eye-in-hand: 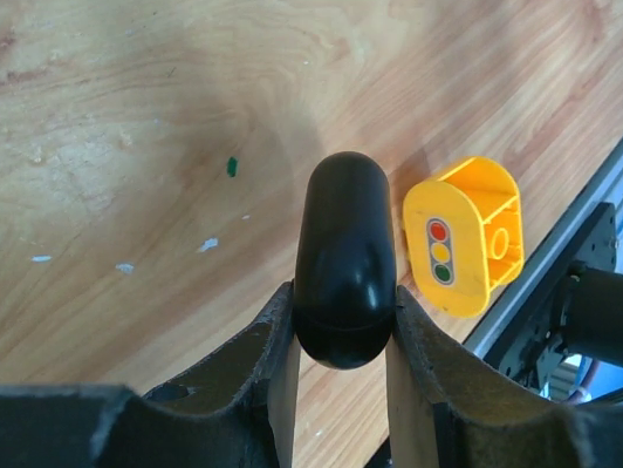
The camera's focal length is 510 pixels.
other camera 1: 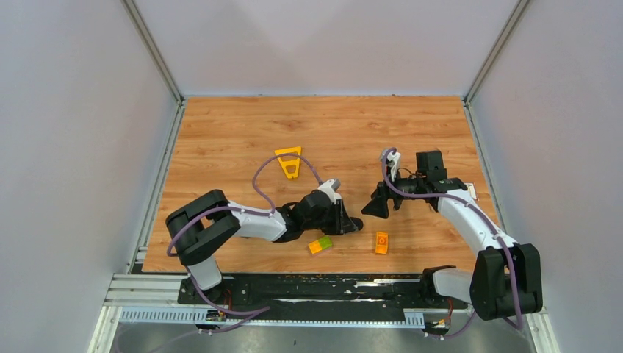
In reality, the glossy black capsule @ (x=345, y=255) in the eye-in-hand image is 1.0 in wide.
